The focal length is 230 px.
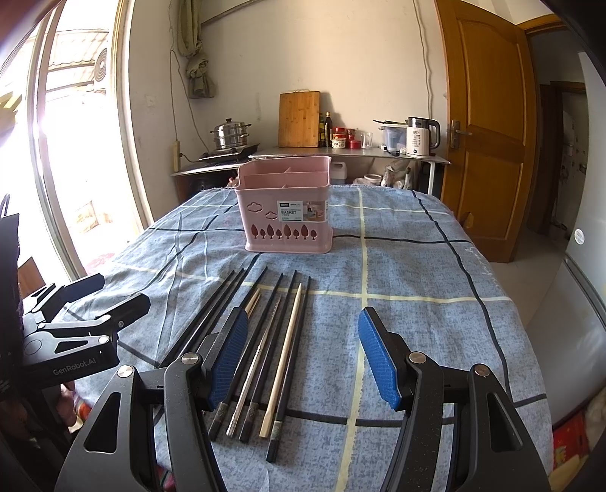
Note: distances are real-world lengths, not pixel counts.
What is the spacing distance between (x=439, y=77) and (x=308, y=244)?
1.790 meters

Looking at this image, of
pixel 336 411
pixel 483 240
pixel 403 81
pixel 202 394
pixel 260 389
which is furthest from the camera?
pixel 483 240

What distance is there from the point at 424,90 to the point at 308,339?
1836 mm

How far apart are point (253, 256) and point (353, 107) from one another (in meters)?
1.564

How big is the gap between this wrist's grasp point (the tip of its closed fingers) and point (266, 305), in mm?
156

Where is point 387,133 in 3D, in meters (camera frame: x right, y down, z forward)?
(0.555, -0.779, 1.286)

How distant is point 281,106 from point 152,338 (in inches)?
68.87

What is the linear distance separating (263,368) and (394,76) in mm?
1854

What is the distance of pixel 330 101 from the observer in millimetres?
1435

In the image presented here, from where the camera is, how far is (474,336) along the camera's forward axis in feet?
0.647

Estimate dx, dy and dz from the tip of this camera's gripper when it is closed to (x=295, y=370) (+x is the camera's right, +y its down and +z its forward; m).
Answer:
(-0.007, 0.073, 0.071)

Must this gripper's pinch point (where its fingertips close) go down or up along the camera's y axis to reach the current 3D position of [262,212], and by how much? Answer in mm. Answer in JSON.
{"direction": "up", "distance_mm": 102}

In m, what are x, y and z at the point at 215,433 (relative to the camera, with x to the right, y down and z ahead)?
(-0.072, 0.151, 0.144)

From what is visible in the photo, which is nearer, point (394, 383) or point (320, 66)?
point (394, 383)

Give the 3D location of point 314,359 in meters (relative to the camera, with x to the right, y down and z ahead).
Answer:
(0.012, 0.102, 0.209)

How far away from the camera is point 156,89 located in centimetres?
107.9

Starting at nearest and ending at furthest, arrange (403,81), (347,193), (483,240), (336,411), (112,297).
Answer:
(336,411) < (112,297) < (347,193) < (403,81) < (483,240)

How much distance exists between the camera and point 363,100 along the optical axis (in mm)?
1378

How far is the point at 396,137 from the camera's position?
50.41 inches

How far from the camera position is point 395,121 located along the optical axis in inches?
55.01

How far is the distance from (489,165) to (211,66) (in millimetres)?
2242

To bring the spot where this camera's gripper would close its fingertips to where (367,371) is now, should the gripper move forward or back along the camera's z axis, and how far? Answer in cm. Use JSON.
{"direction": "forward", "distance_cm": 6.2}

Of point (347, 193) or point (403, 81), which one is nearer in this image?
point (347, 193)

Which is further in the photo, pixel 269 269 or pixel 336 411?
pixel 269 269

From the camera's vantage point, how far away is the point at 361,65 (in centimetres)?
122.9

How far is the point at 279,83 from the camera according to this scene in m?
1.429

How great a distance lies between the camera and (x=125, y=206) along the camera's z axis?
132.1 cm
